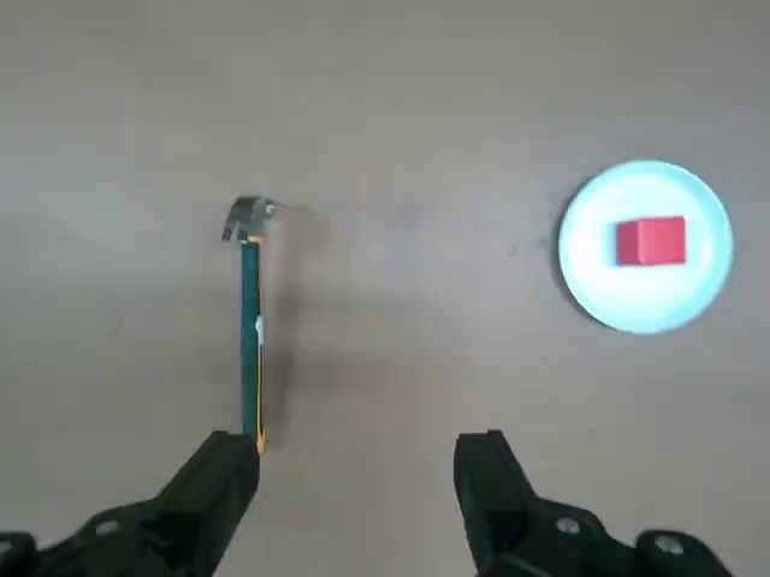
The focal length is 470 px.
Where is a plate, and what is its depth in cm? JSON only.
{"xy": [645, 299], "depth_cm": 51.9}
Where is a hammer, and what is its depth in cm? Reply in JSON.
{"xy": [249, 319], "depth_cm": 48.2}
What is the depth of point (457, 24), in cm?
51.1
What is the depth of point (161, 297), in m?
0.531
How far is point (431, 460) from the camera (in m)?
0.536
